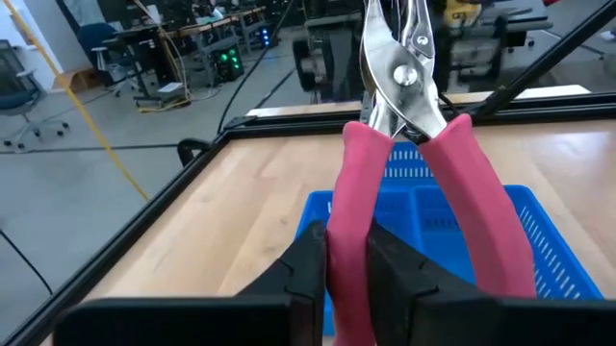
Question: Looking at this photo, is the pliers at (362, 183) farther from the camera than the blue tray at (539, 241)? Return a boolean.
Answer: false

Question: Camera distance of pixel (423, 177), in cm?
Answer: 43

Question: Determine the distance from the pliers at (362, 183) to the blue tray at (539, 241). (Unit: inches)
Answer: 10

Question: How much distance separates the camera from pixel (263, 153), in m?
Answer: 0.59

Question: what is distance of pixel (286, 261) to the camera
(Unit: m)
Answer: 0.07

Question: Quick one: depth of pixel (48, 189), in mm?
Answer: 2569

